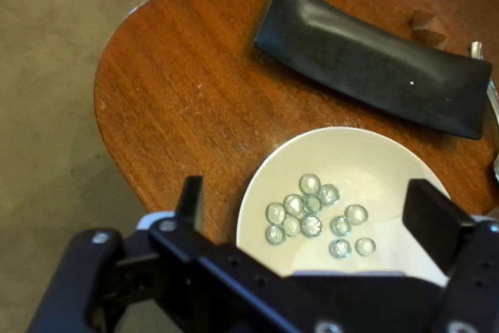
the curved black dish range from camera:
41.1cm
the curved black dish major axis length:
25.7cm
